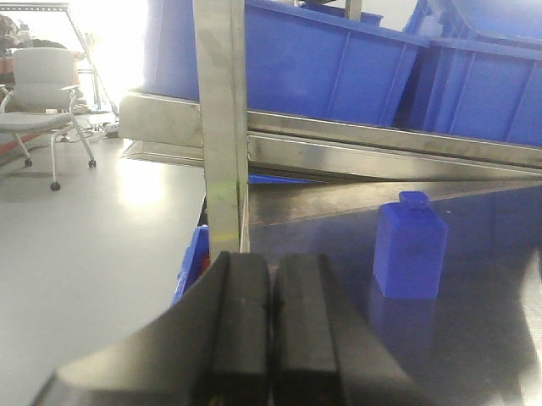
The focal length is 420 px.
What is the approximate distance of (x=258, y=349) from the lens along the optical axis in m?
0.076

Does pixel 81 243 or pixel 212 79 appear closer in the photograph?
pixel 212 79

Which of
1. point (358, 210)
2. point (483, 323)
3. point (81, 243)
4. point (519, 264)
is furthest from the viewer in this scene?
point (81, 243)

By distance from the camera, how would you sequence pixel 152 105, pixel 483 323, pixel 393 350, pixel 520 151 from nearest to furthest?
pixel 393 350 < pixel 483 323 < pixel 152 105 < pixel 520 151

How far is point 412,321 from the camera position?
320 millimetres

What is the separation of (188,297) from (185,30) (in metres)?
0.594

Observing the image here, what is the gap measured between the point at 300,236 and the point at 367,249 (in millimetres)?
72

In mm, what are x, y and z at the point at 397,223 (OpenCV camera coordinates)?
(106, 31, 327)

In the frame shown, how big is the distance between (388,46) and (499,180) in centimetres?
27.2

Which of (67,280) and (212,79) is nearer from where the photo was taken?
(212,79)

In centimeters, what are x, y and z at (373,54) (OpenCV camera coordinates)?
(18.1, -20.9, 68.2)

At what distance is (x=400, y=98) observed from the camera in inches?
28.77

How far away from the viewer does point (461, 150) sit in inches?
26.00

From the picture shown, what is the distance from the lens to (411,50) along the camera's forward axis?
685 millimetres

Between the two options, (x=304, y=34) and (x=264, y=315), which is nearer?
(x=264, y=315)

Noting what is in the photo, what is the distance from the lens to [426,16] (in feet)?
2.700

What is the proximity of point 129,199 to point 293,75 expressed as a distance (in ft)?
6.254

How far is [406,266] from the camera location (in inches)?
13.24

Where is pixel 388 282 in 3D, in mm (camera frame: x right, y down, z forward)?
(103, 80, 343)

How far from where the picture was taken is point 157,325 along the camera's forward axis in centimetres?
7.9

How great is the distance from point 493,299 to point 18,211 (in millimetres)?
2400

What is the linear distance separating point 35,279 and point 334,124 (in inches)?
58.89

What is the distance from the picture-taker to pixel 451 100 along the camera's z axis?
2.181 feet
